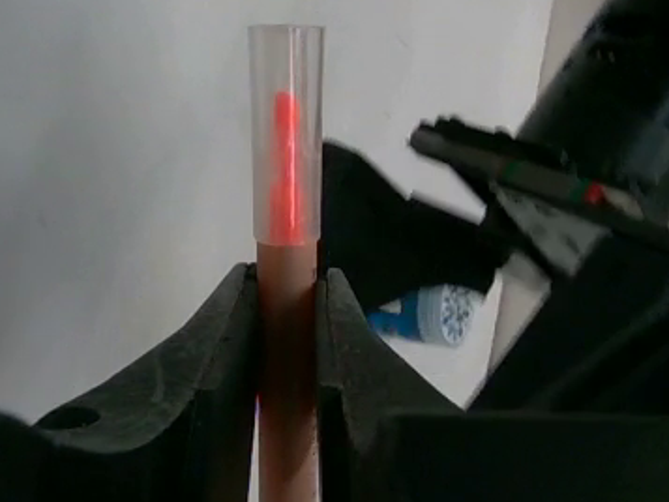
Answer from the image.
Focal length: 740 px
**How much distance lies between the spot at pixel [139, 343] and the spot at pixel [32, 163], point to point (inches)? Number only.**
4.5

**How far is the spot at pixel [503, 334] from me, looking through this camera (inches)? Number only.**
32.7

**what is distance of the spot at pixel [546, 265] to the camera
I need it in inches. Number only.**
9.4

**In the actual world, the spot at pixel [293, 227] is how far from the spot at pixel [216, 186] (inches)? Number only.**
12.3

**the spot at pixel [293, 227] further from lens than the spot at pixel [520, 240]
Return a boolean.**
false

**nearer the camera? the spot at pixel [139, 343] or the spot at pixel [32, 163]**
spot at pixel [32, 163]

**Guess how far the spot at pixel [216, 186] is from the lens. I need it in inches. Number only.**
17.0

